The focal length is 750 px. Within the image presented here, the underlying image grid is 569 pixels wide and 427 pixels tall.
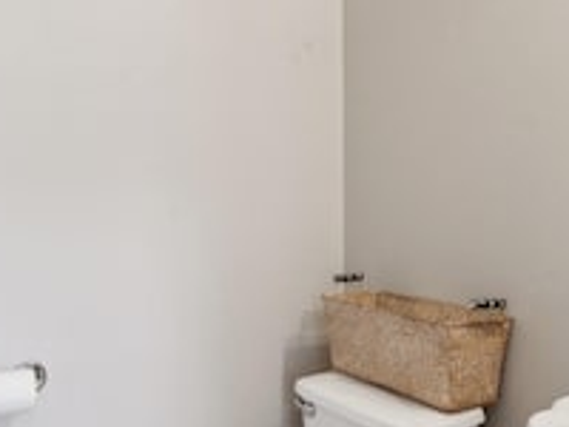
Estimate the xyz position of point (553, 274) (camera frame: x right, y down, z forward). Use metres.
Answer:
(0.52, 0.12, 1.43)

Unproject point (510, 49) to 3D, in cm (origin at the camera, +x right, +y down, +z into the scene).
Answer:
(46, -33, 149)

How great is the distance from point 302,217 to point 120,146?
20.0 inches

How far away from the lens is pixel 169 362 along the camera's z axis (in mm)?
1774

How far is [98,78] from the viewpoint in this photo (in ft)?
5.41

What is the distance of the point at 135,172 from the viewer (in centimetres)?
171

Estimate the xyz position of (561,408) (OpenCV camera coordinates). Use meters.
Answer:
(0.41, 0.28, 1.08)

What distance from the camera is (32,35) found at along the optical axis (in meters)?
1.58

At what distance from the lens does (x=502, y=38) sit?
1.51 m

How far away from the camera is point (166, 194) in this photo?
175cm

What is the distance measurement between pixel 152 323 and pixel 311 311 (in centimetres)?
43

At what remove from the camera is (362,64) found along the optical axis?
1.90 meters

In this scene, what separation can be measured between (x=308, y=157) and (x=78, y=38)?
0.64m

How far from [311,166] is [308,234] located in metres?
0.18

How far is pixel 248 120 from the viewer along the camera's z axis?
1843mm

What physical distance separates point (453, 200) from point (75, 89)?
85cm

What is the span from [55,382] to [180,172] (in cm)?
53

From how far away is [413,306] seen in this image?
5.57ft
